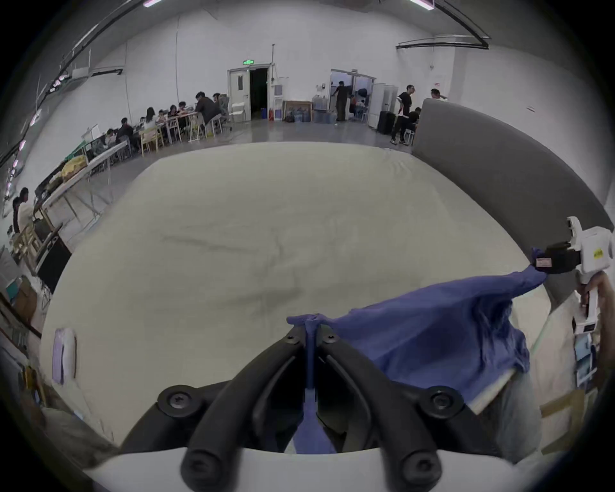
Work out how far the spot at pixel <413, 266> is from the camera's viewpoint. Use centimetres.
Roughly 39.1 cm.
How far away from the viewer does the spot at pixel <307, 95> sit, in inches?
Roughly 195.7 in.
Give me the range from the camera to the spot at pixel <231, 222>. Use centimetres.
Roughly 46.3 cm.
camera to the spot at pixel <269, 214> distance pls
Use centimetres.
Roughly 49.7 cm.
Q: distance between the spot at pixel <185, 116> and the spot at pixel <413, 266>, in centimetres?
Roughly 568.2 cm.
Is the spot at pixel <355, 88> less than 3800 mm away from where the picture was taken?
No.
